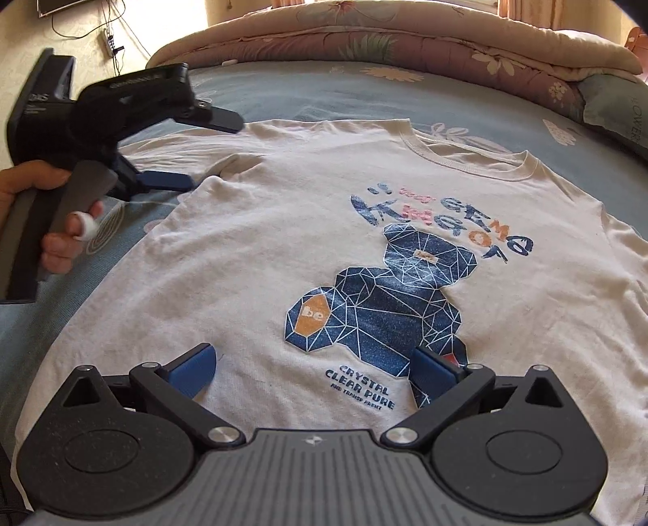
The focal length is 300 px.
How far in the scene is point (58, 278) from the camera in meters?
0.205

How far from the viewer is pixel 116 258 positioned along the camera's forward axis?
21.5cm

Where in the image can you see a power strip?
[110, 42]

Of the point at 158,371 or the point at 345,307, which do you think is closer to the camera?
the point at 158,371

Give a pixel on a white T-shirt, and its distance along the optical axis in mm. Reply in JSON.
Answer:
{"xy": [251, 263], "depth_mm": 195}

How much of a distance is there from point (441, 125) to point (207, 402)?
1.356ft

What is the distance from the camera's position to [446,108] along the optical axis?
401 millimetres

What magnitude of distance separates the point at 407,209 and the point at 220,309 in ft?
0.508

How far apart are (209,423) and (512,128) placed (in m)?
0.527

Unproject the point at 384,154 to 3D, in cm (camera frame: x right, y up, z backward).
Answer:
(7.3, 12.7, -28.7)

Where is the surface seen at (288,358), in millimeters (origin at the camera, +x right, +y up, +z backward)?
(-12, -41, -149)

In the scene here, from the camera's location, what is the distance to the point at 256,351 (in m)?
0.152

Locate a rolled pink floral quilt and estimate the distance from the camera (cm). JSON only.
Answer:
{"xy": [405, 44], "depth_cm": 59.8}

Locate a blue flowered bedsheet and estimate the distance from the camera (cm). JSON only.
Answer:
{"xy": [316, 93], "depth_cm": 45.2}

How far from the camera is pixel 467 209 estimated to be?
0.722 ft

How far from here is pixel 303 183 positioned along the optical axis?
255mm

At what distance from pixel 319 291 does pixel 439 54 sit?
781 millimetres

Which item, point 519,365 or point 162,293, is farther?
point 162,293

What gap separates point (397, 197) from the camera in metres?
0.234

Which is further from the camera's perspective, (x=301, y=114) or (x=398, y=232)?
(x=301, y=114)

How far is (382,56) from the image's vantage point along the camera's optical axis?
25.36 inches
